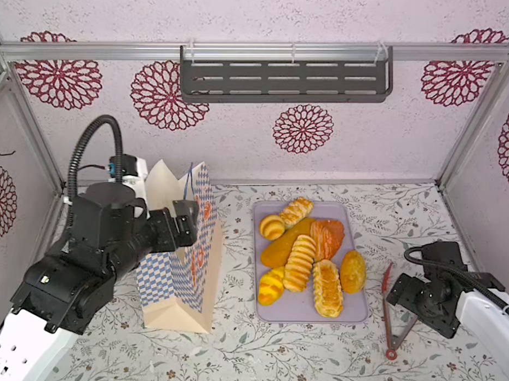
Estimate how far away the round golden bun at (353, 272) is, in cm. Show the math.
Actual size ≈ 10.8 cm
Edge pixels: (353, 250), (353, 294)
Size in pixels = 294 - 250 = 44 px
Focal length ≈ 410 px
Distance = focal length * actual size / size in pixels = 410 * 10.8 / 44 = 100.6 cm
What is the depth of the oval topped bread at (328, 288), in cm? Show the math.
Actual size ≈ 14.5 cm
Edge pixels: (326, 259), (330, 318)
Size in pixels = sqrt((330 - 326)^2 + (318 - 259)^2) = 59 px
Distance = focal length * actual size / size in pixels = 410 * 14.5 / 59 = 100.8 cm
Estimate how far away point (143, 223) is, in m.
0.567
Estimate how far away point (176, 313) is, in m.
0.919
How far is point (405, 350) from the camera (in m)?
0.909
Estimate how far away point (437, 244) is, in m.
0.709
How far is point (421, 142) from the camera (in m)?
1.174
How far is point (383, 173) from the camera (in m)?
1.273
